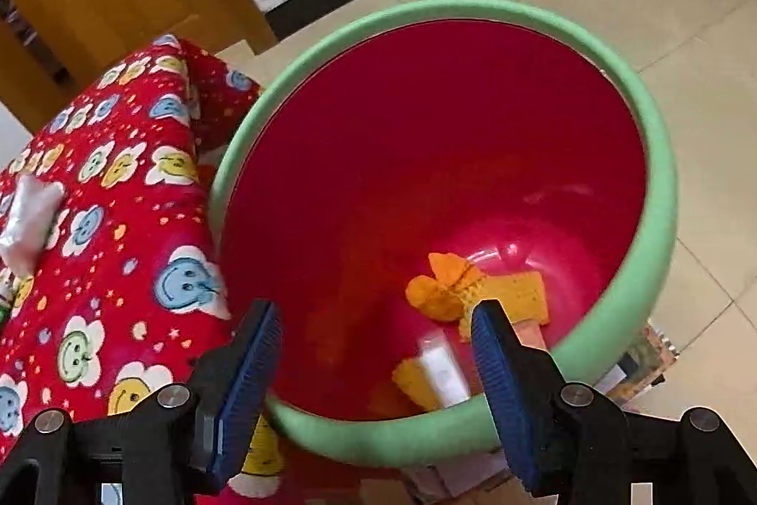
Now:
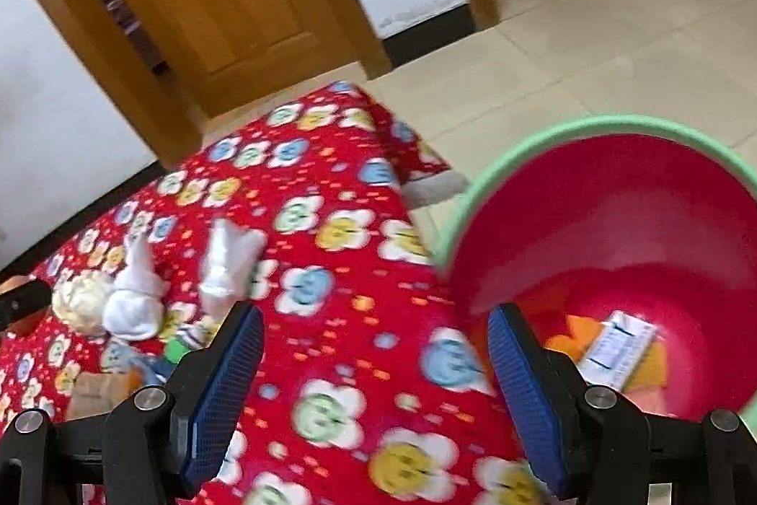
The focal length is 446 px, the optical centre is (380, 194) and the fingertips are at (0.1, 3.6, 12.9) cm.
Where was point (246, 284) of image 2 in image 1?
[43, 236]
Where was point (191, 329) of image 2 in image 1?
out of view
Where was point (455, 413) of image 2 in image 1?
[176, 338]
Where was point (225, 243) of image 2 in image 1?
[22, 197]
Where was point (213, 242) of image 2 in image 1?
[15, 198]
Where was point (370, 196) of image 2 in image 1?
[152, 129]
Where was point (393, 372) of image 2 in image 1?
[129, 298]
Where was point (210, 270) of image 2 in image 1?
[7, 224]
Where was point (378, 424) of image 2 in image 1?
[113, 357]
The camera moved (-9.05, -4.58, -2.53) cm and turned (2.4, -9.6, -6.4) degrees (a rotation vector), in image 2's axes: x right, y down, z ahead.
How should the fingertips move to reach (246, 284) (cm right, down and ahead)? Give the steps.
Same point in image 1: (43, 236)
Lens distortion: too large to triangulate
Depth ~ 28.2 cm
Right of the camera ~ -8.9 cm
Down from the camera ~ 6.0 cm
From the fingertips = (right, down, depth) - fingertips = (-8.9, 6.0, 28.2) - (0.1, 3.6, 12.9) = (-9.0, 2.4, 15.3) cm
Between the fingers? no
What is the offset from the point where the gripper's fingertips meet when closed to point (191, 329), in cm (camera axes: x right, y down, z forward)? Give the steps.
Same point in image 1: out of view, so can't triangulate
Depth ~ 26.5 cm
Right of the camera ~ -12.4 cm
Down from the camera ~ 8.9 cm
From the fingertips = (right, down, depth) - fingertips = (-12.4, 8.9, 26.5) - (0.1, 3.6, 12.9) = (-12.5, 5.3, 13.6) cm
Between the fingers? no
